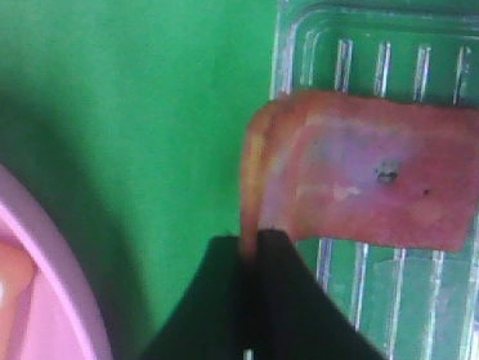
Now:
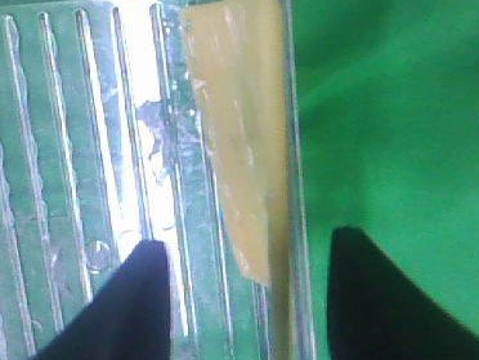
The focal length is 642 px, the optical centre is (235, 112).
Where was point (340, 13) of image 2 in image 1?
out of view
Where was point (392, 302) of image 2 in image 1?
on the gripper
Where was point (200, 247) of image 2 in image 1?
out of view
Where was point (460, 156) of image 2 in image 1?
out of view
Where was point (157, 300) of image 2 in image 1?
on the gripper
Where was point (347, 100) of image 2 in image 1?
out of view
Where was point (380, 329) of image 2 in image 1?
on the gripper
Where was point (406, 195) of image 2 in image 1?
out of view
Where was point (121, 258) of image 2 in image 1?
out of view
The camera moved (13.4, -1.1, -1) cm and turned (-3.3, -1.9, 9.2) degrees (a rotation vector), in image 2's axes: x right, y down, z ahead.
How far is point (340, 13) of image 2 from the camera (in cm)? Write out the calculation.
Same point in image 1: out of view, so can't triangulate
Estimated depth: about 17.9 cm
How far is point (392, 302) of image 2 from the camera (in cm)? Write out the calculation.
Same point in image 1: it moves with the camera, so can't triangulate
Estimated depth: about 9.0 cm
